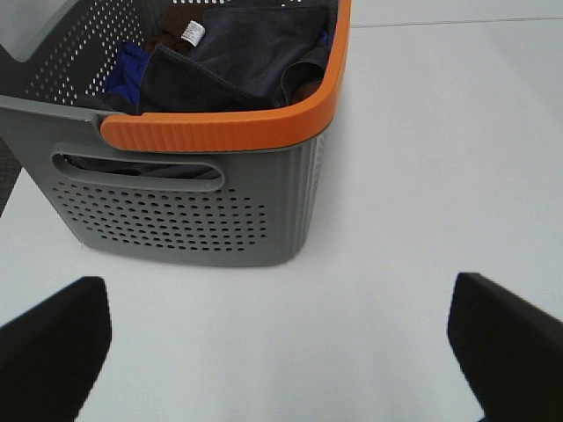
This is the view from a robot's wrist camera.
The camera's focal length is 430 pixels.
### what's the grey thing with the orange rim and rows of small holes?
a plastic laundry basket

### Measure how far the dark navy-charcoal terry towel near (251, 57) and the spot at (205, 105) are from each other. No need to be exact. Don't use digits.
Eleven centimetres

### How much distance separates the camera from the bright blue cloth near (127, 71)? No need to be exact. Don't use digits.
Fifty centimetres

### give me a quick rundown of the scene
A grey perforated plastic basket with an orange rim sits on a white surface, holding dark, blue and brown fabric items. Two dark gripper fingers poke in from the lower left and right edges. The rest of the white surface is mostly clear.

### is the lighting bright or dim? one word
Bright

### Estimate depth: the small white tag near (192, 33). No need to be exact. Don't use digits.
Fifty-three centimetres

